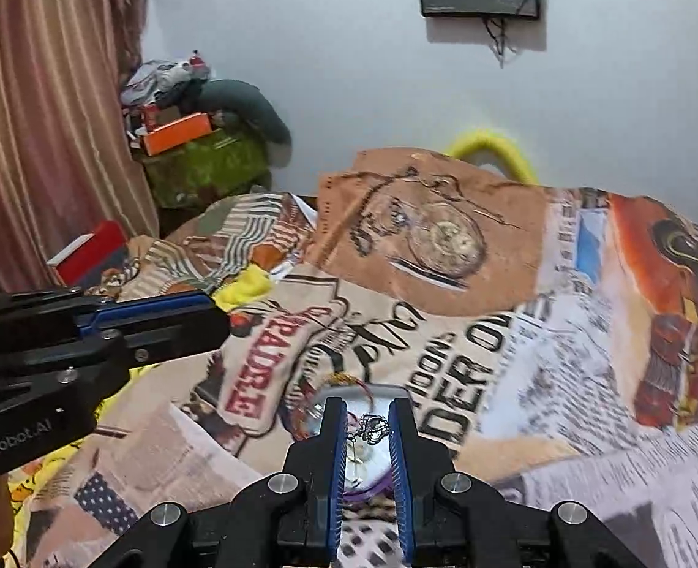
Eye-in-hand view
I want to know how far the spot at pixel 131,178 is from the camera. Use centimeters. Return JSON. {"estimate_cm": 157.0}
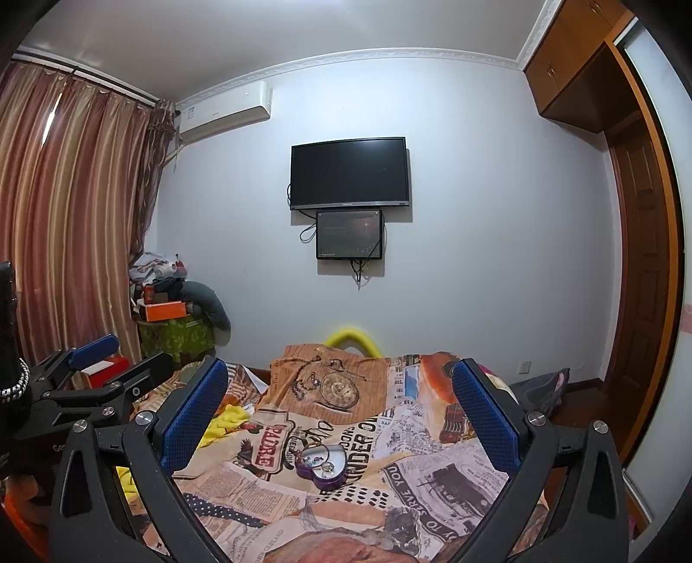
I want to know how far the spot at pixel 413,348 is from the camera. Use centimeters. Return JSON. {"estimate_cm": 159.0}
